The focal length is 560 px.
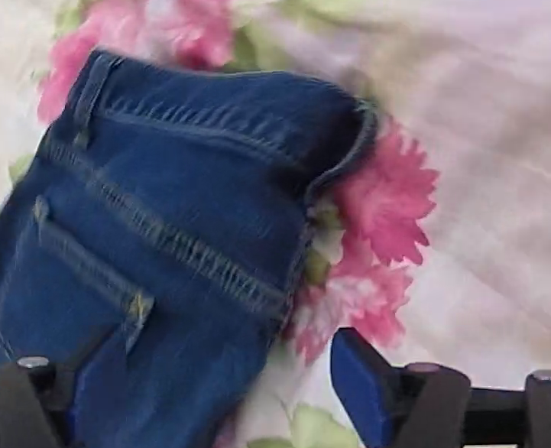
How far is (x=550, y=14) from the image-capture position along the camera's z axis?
0.630 feet

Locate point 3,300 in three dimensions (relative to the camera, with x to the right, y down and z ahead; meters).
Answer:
(-0.180, 0.052, 0.349)

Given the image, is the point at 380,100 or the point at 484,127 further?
the point at 380,100

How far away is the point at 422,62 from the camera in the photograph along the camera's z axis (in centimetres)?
22.4

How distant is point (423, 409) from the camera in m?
0.082

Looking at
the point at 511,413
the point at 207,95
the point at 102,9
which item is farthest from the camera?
the point at 102,9

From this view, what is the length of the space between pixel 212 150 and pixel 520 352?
0.160m

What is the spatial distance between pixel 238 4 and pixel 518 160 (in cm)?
18.5

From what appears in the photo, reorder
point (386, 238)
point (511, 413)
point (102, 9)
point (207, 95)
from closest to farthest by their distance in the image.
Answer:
point (511, 413) < point (386, 238) < point (207, 95) < point (102, 9)

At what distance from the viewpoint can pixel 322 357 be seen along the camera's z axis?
235 mm

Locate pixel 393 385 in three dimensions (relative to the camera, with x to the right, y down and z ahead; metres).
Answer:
(0.020, 0.028, 0.094)

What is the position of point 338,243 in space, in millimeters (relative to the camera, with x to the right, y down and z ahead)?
(28, 9, 250)

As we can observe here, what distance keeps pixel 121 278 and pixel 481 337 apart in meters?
0.169

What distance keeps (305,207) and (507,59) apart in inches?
4.11

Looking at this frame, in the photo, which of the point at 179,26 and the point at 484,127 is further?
the point at 179,26

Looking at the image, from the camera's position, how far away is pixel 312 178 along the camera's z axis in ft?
0.801

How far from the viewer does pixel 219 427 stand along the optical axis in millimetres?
249

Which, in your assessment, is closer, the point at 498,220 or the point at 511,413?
the point at 511,413

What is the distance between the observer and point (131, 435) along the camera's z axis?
0.263 meters

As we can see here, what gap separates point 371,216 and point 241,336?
7.6 centimetres

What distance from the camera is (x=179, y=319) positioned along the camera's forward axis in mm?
258

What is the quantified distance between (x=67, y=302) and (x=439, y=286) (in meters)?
0.199

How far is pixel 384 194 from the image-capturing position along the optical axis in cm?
23.9
